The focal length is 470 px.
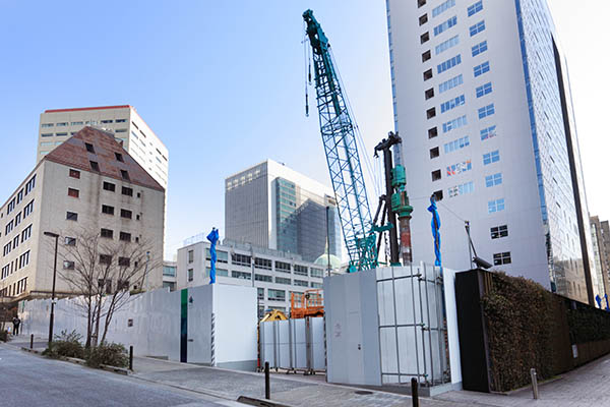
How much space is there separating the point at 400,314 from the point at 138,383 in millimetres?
8833

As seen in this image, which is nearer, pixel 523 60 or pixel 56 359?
pixel 56 359

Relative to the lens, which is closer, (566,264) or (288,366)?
(288,366)

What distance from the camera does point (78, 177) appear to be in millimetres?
67188

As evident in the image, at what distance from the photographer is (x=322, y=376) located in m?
19.9

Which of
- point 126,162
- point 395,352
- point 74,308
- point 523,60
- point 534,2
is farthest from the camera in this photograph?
point 126,162

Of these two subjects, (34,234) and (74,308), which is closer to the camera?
(74,308)

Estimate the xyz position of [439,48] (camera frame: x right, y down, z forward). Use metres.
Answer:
(17.44, -20.08, 61.31)

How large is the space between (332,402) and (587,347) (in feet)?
74.7

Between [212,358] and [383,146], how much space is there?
25.0m

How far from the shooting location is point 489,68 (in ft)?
184

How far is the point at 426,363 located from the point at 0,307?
56.3 m

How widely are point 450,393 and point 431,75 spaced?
5417 cm

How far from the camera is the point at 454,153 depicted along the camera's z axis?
57.9 meters

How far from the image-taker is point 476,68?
57062mm

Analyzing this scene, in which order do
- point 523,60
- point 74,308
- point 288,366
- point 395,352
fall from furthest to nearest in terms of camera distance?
point 523,60 → point 74,308 → point 288,366 → point 395,352

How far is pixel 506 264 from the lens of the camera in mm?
51062

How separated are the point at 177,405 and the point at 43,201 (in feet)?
193

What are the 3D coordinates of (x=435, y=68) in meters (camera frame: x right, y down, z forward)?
(16.95, -17.48, 61.44)

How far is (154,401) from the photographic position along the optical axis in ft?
39.5

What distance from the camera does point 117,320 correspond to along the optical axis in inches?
1180

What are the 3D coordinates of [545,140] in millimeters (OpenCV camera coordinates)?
(28388, -7382, 55906)

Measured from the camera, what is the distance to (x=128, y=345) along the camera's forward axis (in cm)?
2809
